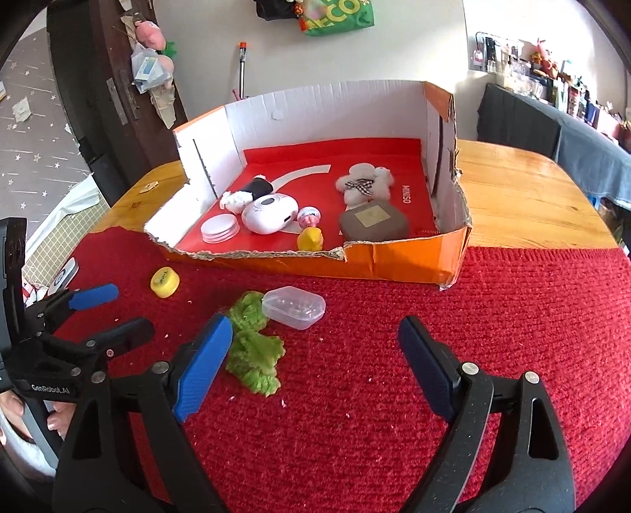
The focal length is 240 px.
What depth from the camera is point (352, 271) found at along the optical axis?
0.16 metres

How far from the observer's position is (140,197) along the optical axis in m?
0.42

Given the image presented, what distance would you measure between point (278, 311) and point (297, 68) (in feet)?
4.26

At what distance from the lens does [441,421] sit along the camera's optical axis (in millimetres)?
95

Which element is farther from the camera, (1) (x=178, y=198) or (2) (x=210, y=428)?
(1) (x=178, y=198)

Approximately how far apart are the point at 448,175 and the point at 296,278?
0.15m

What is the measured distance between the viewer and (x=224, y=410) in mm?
121

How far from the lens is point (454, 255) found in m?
0.13

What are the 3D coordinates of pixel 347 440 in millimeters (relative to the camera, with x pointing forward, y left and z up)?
(100, -18, -100)

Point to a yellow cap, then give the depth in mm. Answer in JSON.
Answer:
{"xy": [165, 281], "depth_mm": 193}

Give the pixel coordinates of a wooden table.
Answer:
(525, 197)

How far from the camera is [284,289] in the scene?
0.16 meters

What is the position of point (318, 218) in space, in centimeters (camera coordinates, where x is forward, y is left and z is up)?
(21.6, -0.5, 3.1)

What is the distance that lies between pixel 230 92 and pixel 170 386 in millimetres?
1542

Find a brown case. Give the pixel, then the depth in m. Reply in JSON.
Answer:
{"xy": [375, 225], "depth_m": 0.173}

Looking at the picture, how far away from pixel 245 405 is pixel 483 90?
139.9cm

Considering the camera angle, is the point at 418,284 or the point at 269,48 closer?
the point at 418,284

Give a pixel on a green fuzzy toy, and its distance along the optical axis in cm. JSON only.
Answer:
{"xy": [254, 347], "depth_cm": 12.5}

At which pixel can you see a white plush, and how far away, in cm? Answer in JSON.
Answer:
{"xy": [365, 184], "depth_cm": 22.9}

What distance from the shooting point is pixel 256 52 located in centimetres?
94.6

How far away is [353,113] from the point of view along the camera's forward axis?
10.51 inches

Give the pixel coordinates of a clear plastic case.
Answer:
(294, 307)

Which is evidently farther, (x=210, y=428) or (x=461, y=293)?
(x=461, y=293)
